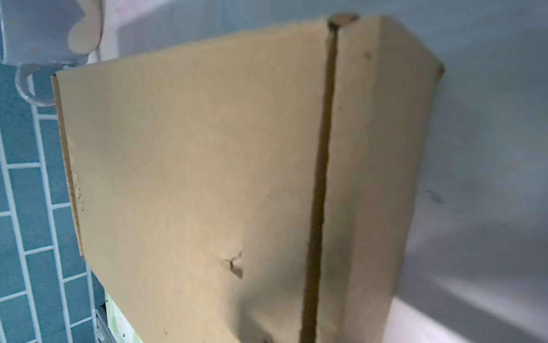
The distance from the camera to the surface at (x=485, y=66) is 3 inches.
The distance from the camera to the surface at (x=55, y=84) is 10 inches.
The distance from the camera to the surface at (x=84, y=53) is 12 inches.
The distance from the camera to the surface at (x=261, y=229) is 3 inches.
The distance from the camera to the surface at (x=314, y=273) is 3 inches.
